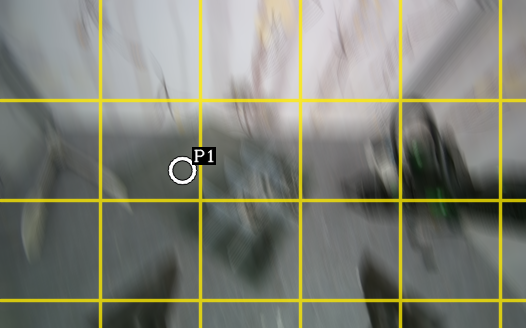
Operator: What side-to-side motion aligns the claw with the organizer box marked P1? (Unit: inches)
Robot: 8.4 inches to the left
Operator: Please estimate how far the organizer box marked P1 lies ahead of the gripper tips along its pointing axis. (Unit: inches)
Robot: 13.6 inches
